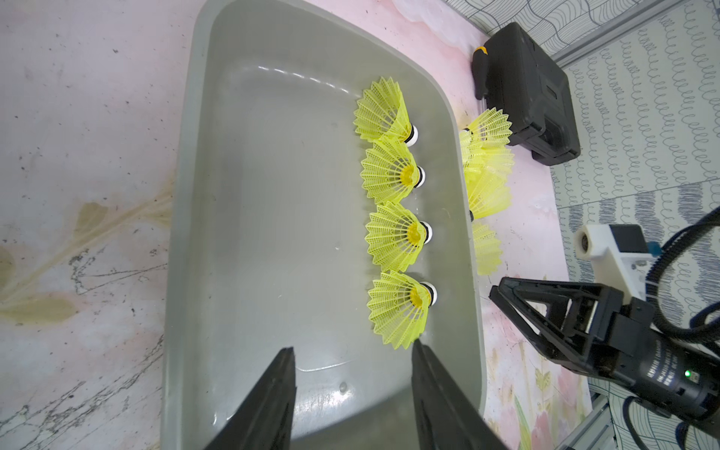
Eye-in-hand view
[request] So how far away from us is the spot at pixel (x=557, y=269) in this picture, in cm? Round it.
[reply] Maybe 51 cm.
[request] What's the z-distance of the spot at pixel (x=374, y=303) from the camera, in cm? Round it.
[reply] 25 cm or so.
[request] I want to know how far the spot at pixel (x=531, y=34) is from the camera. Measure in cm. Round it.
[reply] Depth: 56 cm.
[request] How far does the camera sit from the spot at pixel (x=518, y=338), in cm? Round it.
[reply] The camera is 40 cm from the spot at pixel (x=518, y=338).
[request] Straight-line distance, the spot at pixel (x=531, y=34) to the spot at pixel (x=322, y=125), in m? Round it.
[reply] Estimated: 0.60 m.
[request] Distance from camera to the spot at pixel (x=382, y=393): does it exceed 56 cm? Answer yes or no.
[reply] No.
